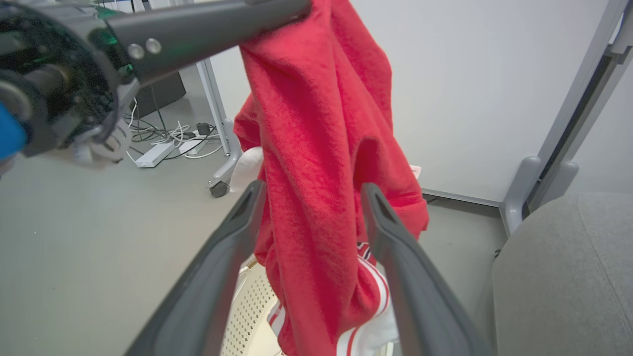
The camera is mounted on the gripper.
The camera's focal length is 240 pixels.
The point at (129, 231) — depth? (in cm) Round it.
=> 83 cm
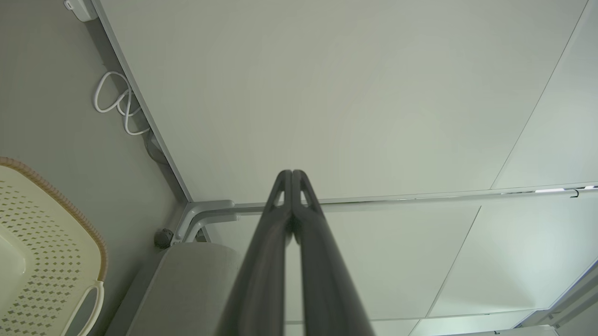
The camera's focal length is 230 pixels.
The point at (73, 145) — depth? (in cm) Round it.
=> 53 cm
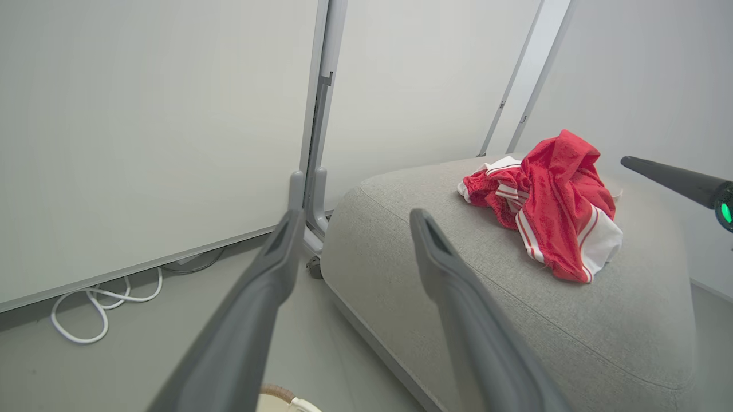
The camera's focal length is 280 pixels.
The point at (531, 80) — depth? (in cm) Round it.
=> 132 cm
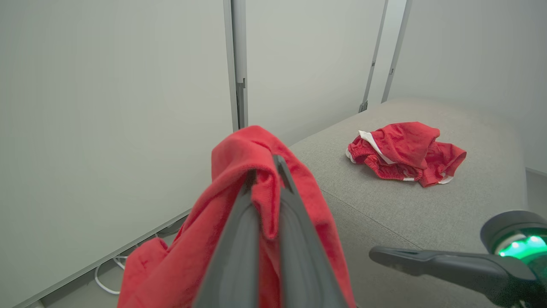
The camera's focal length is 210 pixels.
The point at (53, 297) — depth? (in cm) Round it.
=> 54 cm
